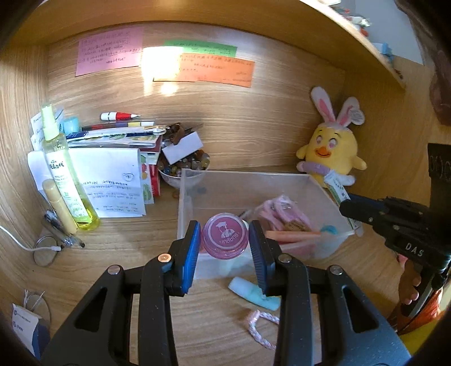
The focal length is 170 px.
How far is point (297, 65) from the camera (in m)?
0.326
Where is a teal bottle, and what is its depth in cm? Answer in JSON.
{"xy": [254, 293], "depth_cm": 18.5}
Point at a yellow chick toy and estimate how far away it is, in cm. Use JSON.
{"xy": [330, 149], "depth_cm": 36.6}
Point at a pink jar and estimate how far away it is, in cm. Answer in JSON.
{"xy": [225, 235], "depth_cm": 11.2}
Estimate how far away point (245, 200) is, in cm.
33.3
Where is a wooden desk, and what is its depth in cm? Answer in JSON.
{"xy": [118, 250], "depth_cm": 21.3}
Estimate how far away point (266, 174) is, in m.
0.307
